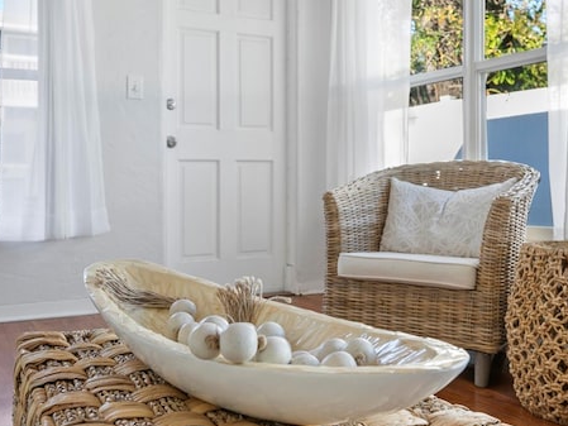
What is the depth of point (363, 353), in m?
0.71
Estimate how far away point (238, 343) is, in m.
0.64
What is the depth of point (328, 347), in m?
0.74
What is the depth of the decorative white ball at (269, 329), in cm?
81.9
